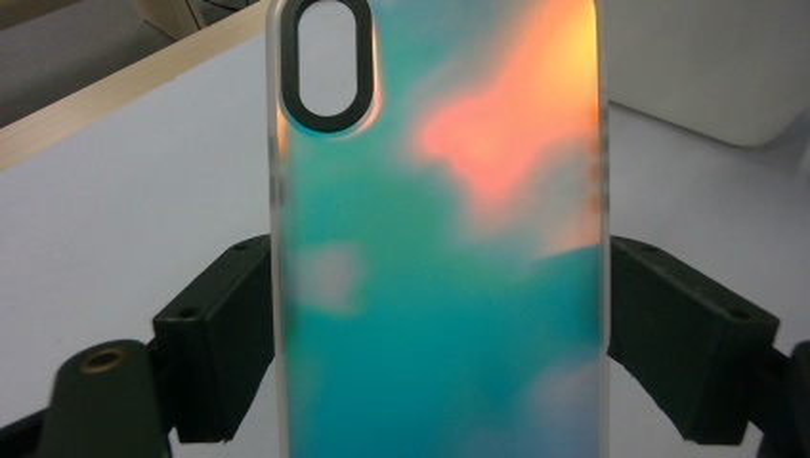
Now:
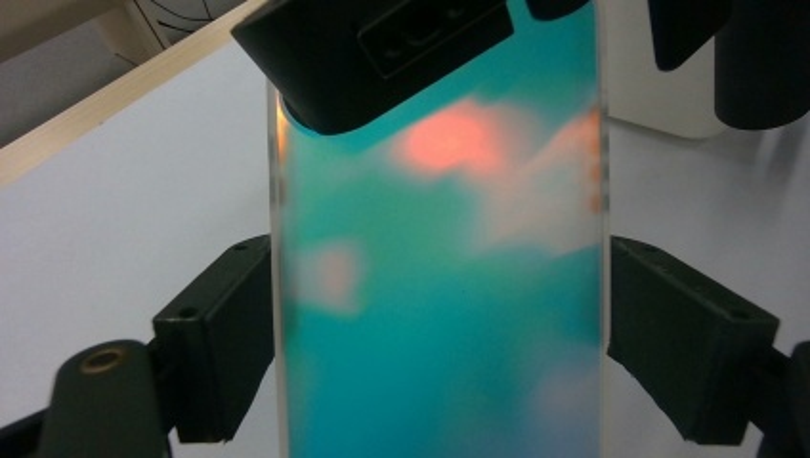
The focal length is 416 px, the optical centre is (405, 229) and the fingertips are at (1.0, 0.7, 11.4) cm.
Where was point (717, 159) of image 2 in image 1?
[762, 168]
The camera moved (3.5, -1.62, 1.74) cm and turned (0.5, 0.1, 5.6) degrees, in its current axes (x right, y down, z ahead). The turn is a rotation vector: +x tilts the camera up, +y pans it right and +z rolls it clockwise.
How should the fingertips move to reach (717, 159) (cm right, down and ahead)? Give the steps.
In image 1: (762, 168)
Lens distortion: small
With the camera's turn undone = (762, 168) rotated by (-0.5, -0.1, -5.6) degrees = (753, 137)
Parallax in x = 753 − 717 = 36 px
Pixels from centre = 753 − 405 = 348 px
Depth = (focal length × move right − pixels from centre × move ahead) ÷ parallax = (416 × 3.5 − 348 × 1.74) ÷ 36 = (1456 − 605.52) ÷ 36 = 850.48 ÷ 36 = 23.6 cm
Right of the camera ≈ 17.9 cm
Down from the camera ≈ -4.1 cm
Offset = (right, down, depth) − fingertips = (17.9, -4.1, 23.6) − (1.0, 0.7, 11.4) = (16.9, -4.8, 12.2) cm
If I closed now, would that point be between the fingertips? no
